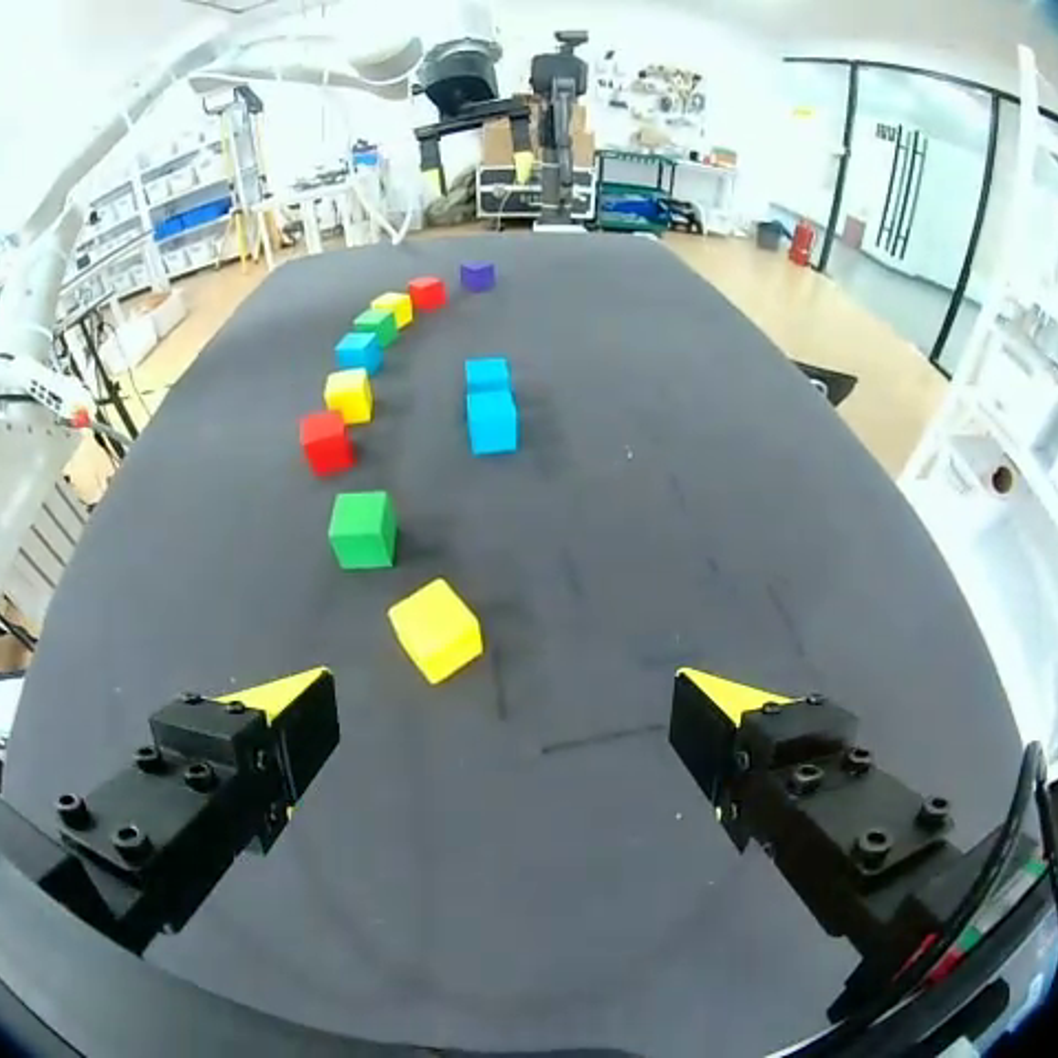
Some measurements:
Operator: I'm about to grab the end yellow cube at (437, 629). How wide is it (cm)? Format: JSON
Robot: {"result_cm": 3.3}
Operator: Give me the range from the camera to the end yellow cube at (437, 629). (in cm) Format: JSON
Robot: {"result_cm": 19.0}
